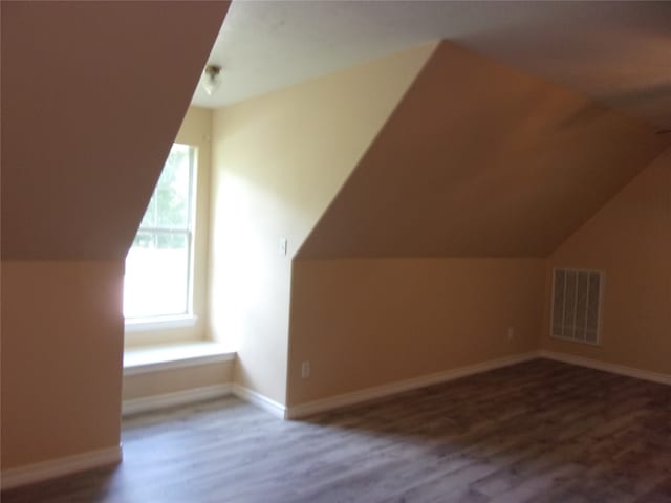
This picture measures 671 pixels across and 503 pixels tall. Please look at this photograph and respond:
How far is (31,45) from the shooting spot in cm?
190

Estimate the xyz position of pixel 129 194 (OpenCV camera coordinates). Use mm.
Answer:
(-998, -277, 2668)

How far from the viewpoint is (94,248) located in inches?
111

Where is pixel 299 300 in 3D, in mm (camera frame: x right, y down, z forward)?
(-249, 335, 3789)

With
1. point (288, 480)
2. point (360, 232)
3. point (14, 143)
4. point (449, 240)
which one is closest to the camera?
point (14, 143)

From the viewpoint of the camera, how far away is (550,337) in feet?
19.6

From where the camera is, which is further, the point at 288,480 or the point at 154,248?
the point at 154,248

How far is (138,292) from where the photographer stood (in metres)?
4.35

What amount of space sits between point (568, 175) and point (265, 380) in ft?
9.89

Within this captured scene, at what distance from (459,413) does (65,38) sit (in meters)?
3.40

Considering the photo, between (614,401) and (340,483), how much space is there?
2.76 metres

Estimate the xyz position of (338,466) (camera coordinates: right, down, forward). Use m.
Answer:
(0.01, 1.20, 3.06)

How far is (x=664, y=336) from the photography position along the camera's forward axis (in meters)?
5.14

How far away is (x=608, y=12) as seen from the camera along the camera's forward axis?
2.39 metres

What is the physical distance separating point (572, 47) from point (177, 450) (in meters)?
3.10

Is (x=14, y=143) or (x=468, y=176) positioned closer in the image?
(x=14, y=143)

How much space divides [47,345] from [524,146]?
10.7ft

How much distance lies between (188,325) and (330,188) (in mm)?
1878

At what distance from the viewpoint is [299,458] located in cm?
315

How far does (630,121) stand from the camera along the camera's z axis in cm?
434

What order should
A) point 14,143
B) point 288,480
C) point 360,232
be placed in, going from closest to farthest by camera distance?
1. point 14,143
2. point 288,480
3. point 360,232

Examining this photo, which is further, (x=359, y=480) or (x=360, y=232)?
(x=360, y=232)

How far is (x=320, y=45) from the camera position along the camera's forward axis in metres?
2.91
